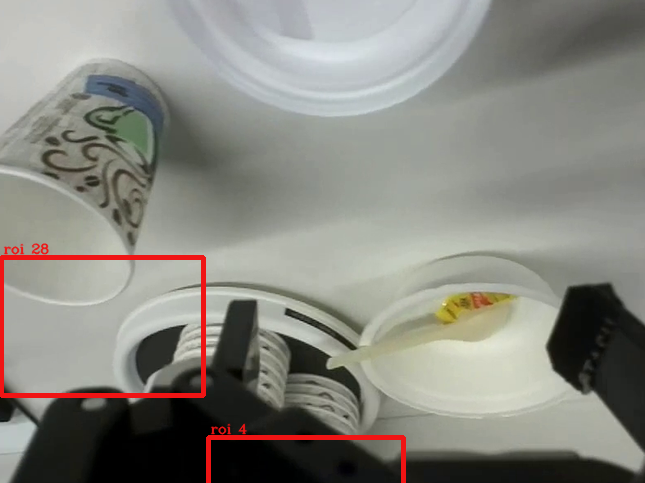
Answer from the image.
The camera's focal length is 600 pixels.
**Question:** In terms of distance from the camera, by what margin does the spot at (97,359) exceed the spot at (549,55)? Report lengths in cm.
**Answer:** 25.4

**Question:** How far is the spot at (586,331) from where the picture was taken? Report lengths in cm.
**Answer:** 15.8

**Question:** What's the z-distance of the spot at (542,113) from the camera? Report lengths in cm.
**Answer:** 32.5

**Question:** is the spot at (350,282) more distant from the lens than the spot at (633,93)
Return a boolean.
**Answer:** true

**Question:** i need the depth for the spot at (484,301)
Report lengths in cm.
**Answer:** 41.1

